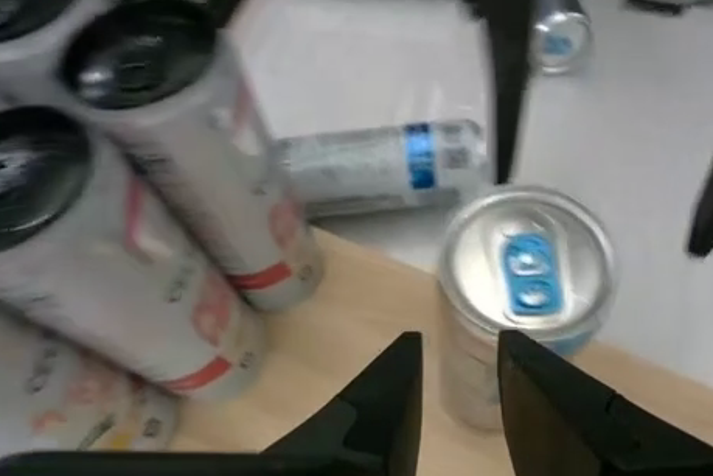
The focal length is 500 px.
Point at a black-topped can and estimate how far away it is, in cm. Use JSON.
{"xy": [151, 78], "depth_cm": 15.9}
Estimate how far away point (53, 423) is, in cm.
18.0
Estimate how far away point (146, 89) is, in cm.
15.7
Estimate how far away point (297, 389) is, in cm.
25.9
